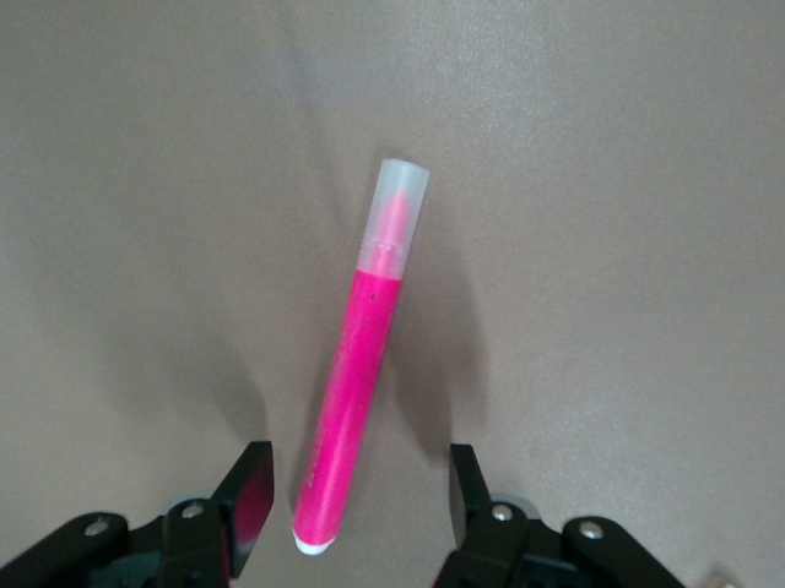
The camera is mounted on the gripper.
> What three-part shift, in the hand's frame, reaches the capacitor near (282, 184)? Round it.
Not visible
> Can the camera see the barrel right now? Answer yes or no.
Yes
